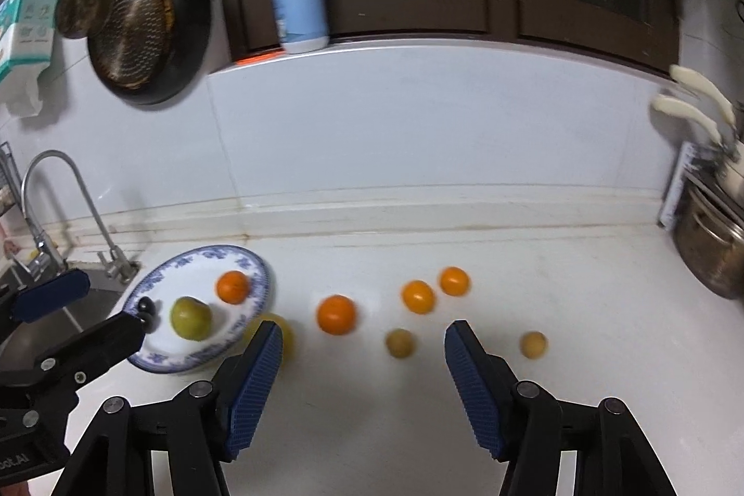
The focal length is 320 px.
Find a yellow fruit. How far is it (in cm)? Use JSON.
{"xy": [190, 317], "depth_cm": 28.9}
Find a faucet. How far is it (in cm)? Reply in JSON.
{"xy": [123, 270], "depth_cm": 42.0}
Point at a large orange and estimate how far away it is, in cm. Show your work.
Location: (337, 312)
Edge pixels: (317, 314), (356, 314)
Size in pixels = 356 − 317 = 39 px
Physical size ≈ 3.7 cm
Depth = focal length × physical size / size in pixels = 320 × 3.7 / 39 = 30.4 cm
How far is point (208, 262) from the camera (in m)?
0.412
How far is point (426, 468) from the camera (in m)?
0.195
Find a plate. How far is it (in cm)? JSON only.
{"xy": [192, 275], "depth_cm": 39.6}
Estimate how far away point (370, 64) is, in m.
0.327
